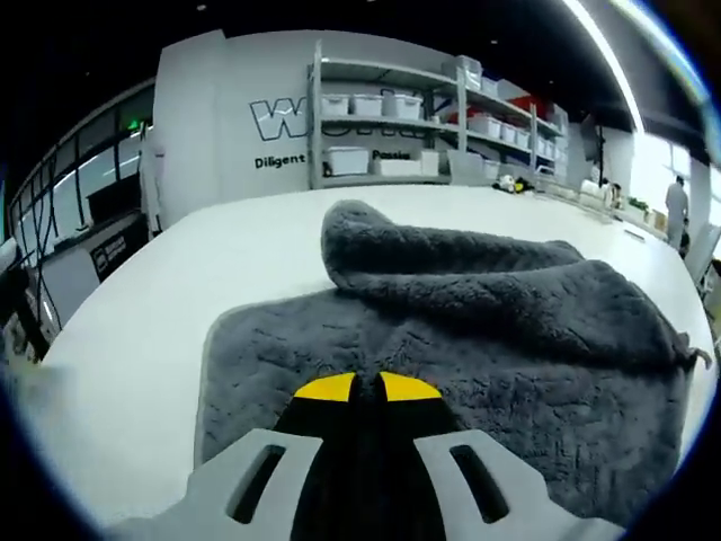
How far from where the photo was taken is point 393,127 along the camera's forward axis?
96.96 inches

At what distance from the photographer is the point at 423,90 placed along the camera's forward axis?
231.5cm

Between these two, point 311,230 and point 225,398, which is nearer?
point 225,398

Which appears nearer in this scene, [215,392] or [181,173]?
[215,392]

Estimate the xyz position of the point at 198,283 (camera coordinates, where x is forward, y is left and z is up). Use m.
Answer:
(0.226, 0.191, -0.016)

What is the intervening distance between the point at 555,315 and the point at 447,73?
3.327 m

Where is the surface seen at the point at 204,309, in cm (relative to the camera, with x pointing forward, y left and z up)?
(18.2, 14.8, -3.6)

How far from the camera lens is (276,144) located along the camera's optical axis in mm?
2130

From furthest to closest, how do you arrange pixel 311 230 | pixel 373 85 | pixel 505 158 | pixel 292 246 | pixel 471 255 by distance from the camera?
pixel 505 158, pixel 373 85, pixel 311 230, pixel 292 246, pixel 471 255

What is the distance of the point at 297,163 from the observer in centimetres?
230.7

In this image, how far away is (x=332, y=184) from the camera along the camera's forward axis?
6.786ft

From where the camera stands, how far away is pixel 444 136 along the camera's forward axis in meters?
2.616

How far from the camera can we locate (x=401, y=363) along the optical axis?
0.127 m

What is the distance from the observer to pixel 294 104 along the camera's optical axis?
1.996 m

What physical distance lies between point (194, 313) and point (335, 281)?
0.447ft

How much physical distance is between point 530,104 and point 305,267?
5.284 m

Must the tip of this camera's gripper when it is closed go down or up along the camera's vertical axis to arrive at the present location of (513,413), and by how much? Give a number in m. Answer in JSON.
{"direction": "down", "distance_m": 0.023}

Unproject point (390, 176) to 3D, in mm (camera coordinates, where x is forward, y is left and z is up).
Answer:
(2211, -246, 913)

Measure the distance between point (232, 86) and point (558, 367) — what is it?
9.529 feet

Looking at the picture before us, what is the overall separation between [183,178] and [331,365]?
2557mm

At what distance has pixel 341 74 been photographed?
1805 millimetres

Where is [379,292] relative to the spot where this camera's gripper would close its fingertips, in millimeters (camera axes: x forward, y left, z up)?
(45, -12, 34)

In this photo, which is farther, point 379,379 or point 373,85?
point 373,85

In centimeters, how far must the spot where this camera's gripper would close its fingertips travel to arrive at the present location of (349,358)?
1.1

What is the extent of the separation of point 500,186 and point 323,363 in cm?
128.9

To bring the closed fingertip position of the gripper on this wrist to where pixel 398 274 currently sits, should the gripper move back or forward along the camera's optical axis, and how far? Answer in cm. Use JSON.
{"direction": "forward", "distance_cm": 5.6}

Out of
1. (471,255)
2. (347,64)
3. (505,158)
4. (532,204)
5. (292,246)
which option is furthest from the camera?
(505,158)
